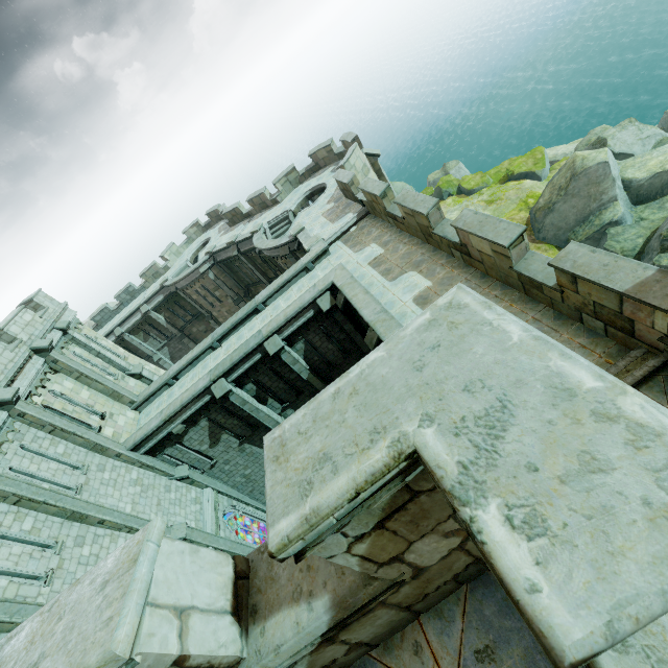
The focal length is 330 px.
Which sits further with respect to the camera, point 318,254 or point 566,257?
point 318,254

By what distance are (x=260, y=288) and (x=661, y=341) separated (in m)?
29.6

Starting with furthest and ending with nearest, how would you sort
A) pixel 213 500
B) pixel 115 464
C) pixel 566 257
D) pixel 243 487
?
pixel 243 487 → pixel 213 500 → pixel 115 464 → pixel 566 257

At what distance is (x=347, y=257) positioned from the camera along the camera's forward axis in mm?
16312

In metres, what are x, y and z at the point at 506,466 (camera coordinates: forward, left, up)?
(1.02, -0.53, -0.40)

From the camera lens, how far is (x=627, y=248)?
60.4ft

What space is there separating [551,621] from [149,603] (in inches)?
69.6

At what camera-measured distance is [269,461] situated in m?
1.64

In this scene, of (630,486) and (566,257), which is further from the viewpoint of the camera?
(566,257)

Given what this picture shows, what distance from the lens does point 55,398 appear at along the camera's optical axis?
1507 cm

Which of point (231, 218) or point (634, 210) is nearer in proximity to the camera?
point (634, 210)

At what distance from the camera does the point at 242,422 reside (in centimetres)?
1750

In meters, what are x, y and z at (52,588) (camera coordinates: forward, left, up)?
(10.55, 8.88, -8.03)

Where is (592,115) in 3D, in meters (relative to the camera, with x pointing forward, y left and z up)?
(48.91, -37.83, 32.02)

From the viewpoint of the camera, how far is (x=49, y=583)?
34.5 ft

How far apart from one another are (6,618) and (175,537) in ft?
20.0

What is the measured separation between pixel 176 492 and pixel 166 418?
4.30m

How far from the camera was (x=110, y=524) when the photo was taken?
510 inches

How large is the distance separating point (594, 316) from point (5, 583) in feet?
56.6

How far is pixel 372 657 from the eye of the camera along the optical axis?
2.22 m

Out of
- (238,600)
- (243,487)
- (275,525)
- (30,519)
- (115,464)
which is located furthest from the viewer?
(243,487)

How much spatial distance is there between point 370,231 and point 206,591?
16333 millimetres

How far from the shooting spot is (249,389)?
16562 mm
